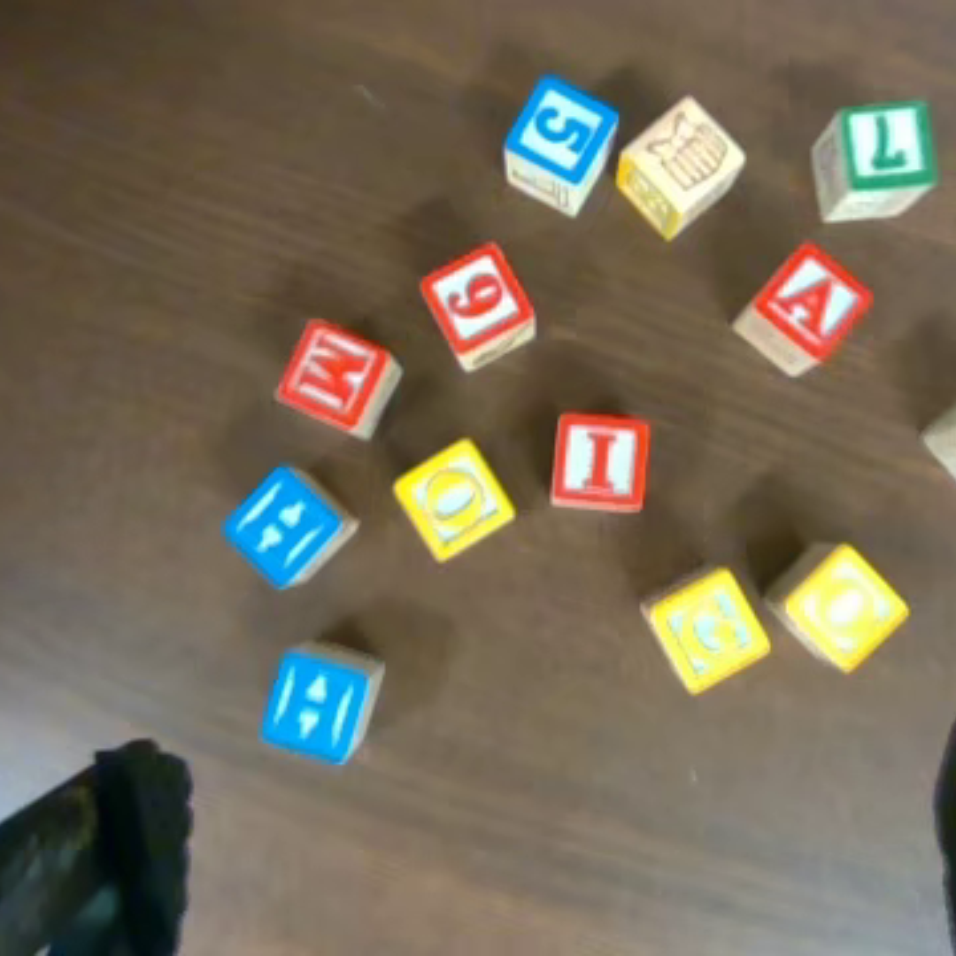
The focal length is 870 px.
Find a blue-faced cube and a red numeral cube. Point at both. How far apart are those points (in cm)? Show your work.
Blue-faced cube: at (288, 527), depth ≈ 28.7 cm
Red numeral cube: at (484, 314), depth ≈ 29.0 cm
Offset in the image plane ≈ 9.6 cm
Depth offset = 29.0 − 28.7 = 0.3 cm
Total distance = √(offset in the image plane² + depth offset²) = √(9.6² + 0.3²) = 9.6 cm
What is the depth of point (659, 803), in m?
0.310
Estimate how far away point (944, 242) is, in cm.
32.0
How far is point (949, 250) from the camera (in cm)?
31.9
